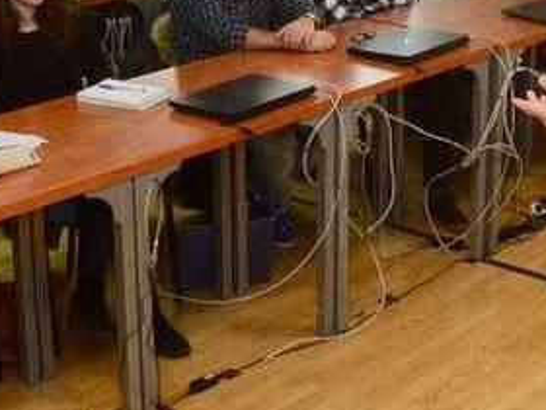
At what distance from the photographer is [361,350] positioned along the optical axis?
4264 mm

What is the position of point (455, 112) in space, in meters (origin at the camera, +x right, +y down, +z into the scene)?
(0.71, -0.36, 5.42)

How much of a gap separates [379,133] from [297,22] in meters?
0.70

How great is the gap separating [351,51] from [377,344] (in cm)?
98

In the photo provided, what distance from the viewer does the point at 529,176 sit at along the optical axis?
229 inches

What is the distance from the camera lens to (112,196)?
3.53m

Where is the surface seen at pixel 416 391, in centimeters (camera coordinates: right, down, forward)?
(41, 53, 399)

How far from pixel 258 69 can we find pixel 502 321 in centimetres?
112

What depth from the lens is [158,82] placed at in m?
4.25

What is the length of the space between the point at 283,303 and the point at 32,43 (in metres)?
1.15

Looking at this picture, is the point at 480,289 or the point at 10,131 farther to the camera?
the point at 480,289

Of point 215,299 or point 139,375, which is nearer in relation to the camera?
point 139,375

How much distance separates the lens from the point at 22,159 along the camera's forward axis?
348cm

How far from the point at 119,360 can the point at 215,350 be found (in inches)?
18.4

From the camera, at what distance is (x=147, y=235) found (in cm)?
372

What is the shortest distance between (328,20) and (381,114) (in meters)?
0.43

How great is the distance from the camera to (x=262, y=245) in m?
4.74

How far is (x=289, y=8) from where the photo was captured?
480 centimetres

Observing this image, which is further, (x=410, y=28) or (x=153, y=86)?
(x=410, y=28)

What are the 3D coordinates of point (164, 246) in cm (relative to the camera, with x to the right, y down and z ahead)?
(-36, 14, 485)

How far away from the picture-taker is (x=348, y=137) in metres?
4.24
